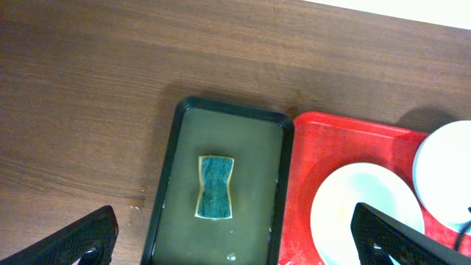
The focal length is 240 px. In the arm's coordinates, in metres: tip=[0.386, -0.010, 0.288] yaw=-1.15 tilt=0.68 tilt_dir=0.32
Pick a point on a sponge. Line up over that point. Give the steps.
Sponge: at (216, 165)
Where the gripper would land: (220, 195)
Error right in the picture ≈ -0.007 m
Error up in the picture ≈ 0.044 m
Picture right, in the arm's axes = (cos(yaw), sin(yaw)) = (cos(-1.15), sin(-1.15)) = (0.408, -0.913)
Picture up, in the arm's axes = (-sin(yaw), cos(yaw)) = (0.913, 0.408)
Move = error right × picture right + error up × picture up = -0.007 × (0.408, -0.913) + 0.044 × (0.913, 0.408) = (0.037, 0.024) m
New position = tip + move = (0.386, -0.010) + (0.037, 0.024) = (0.423, 0.014) m
Length of the move = √(0.037² + 0.024²) = 0.044 m
Lined up to begin with (within 0.02 m)? 0.044 ≥ 0.02, so no
